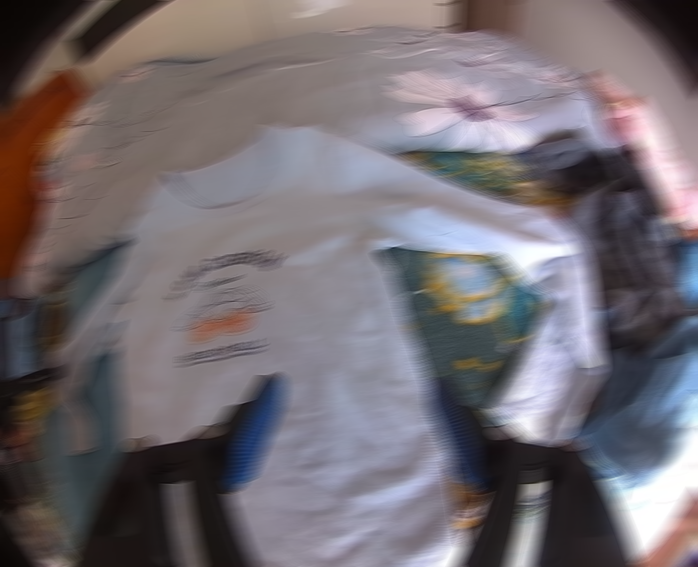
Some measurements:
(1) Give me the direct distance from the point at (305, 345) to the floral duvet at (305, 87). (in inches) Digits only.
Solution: 14.9
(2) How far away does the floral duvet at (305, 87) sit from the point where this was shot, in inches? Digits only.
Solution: 11.9
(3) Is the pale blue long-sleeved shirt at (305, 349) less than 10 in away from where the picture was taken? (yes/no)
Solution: yes
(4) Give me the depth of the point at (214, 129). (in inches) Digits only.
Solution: 11.6
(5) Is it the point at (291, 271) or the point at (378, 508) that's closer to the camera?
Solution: point at (378, 508)
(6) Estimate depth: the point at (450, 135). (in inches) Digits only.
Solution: 9.9
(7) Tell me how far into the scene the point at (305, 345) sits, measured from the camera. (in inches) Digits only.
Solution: 8.4
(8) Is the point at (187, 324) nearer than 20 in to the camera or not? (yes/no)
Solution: yes
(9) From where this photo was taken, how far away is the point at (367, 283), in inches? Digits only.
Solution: 8.9
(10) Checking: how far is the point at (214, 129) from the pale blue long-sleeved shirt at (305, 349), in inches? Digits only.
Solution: 13.9
